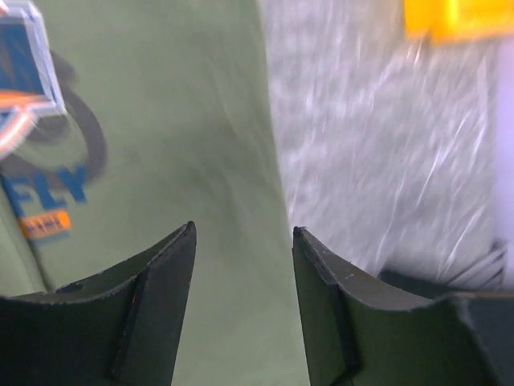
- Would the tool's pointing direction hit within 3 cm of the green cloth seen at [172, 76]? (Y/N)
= N
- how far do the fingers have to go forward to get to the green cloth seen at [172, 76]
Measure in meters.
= 0.144
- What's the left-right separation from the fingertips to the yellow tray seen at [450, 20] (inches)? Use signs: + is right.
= 7.5
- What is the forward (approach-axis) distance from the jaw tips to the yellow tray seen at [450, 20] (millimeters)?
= 240
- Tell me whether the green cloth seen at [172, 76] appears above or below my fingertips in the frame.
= above
